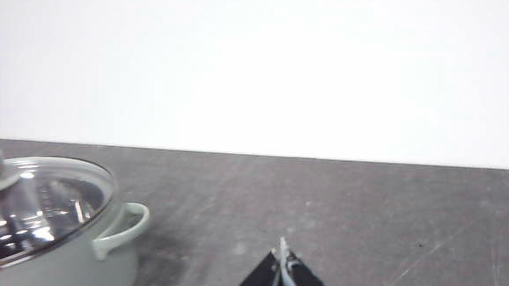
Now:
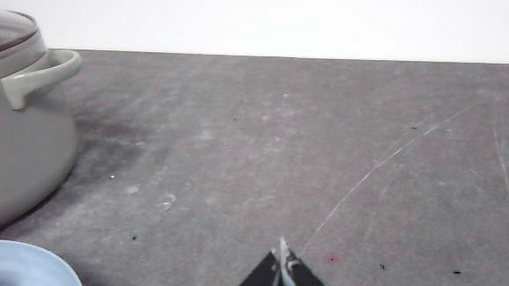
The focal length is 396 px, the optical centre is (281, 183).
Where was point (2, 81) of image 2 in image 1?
[93, 242]
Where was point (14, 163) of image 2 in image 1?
out of view
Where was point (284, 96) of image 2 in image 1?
[307, 204]
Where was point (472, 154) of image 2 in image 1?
[471, 278]
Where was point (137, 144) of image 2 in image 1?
[183, 259]
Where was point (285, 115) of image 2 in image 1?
[307, 227]
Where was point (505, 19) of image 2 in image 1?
[505, 133]
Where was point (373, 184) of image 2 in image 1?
out of view
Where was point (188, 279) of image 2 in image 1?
out of view
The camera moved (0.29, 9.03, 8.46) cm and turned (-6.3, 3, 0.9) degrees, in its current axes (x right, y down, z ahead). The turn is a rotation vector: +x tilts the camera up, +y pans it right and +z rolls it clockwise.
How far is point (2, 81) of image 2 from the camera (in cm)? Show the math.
In image 1: (93, 242)
Lens distortion: small
Corrected for the turn = (93, 242) rotated by (6.3, -3, -0.9) degrees = (70, 202)
Disparity in y = 202 − 81 = 121 px
Pixels from centre = 202 − 183 = 19 px
Depth = (focal length × move down − pixels from centre × move ahead) ÷ disparity = (396 × 9.03 − 19 × 8.46) ÷ 121 = (3575.88 − 160.74) ÷ 121 = 3415.14 ÷ 121 = 28.2 cm
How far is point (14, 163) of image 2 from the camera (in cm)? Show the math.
In image 1: out of view, so can't triangulate
Estimated depth ≈ 30.0 cm
